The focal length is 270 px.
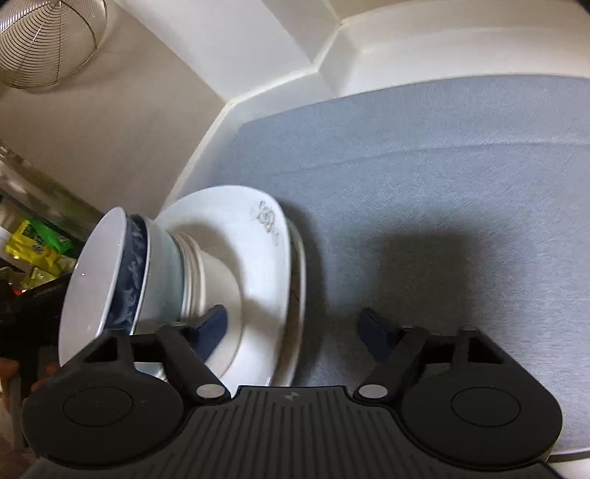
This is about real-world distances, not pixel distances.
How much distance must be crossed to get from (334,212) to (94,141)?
253mm

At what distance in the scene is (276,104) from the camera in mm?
316

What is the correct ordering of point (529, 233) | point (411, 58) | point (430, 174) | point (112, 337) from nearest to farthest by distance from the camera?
point (112, 337), point (529, 233), point (430, 174), point (411, 58)

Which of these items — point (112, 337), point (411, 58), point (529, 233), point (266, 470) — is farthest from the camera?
point (411, 58)

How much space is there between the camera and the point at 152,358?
0.268 feet

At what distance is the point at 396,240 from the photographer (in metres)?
0.168

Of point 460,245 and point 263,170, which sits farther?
point 263,170

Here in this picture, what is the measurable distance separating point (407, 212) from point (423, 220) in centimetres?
1.3

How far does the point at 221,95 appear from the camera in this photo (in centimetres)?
33.3

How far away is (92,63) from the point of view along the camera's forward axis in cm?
18.7

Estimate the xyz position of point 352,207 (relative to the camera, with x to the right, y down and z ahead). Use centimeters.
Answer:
(4.1, -3.2, 19.9)

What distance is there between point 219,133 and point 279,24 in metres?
0.163

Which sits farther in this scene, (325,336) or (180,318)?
(325,336)

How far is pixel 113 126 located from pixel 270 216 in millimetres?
218

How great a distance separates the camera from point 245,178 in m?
0.292

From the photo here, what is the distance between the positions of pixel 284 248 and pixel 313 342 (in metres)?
0.062

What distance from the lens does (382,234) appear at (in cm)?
17.5

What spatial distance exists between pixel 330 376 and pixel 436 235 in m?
0.105

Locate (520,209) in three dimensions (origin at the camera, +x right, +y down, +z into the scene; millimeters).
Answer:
(134, -25, 124)

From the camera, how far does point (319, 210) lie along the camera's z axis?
0.709ft

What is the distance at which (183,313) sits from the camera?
0.141m

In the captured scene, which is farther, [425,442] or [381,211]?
[381,211]

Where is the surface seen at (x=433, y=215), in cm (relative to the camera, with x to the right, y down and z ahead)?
(8.6, -2.2, 15.9)
